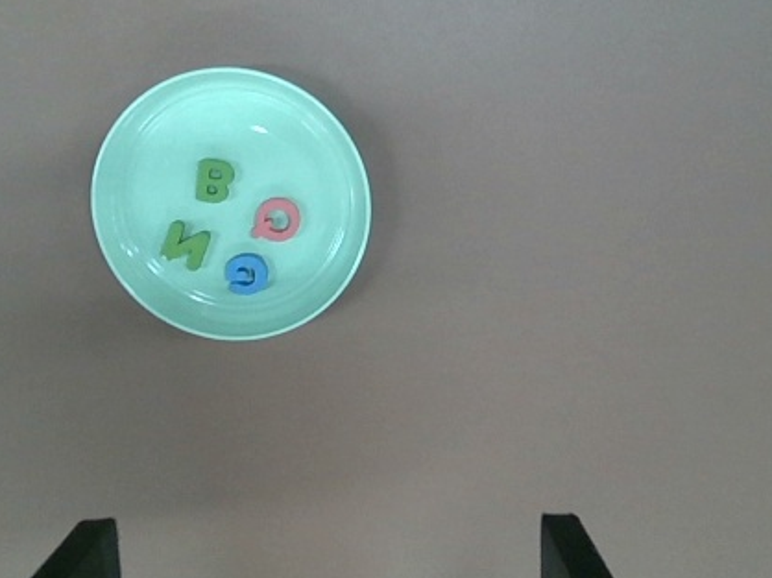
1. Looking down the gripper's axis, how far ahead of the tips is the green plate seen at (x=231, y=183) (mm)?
Estimated 376 millimeters.
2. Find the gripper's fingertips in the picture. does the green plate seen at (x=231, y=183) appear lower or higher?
In the picture, the green plate seen at (x=231, y=183) appears higher than the gripper's fingertips.
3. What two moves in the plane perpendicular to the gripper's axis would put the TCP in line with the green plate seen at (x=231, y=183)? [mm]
Move the gripper 93 millimeters left and 80 millimeters up.
